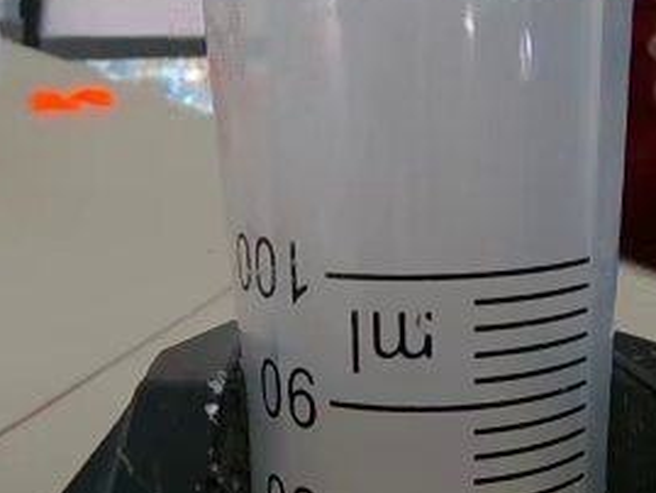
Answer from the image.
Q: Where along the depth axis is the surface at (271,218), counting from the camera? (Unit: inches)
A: 3.1
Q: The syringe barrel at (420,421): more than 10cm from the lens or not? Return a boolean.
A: False
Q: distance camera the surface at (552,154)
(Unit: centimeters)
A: 7.5
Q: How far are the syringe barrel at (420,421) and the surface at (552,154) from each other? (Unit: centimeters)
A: 2.3
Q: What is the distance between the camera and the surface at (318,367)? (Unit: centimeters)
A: 7.8
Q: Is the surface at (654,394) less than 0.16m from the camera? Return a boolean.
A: True
